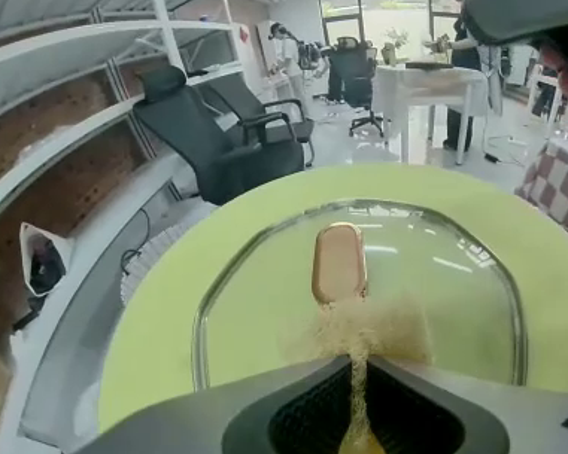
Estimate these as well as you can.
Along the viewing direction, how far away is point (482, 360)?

About 0.11 m.

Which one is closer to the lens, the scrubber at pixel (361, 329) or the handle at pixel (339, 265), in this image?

The scrubber.

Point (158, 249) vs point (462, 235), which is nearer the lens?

Point (462, 235).

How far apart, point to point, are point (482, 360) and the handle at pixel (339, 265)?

About 0.14 m.

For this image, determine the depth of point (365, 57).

About 2.25 m.

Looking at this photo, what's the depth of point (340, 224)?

About 0.17 m.

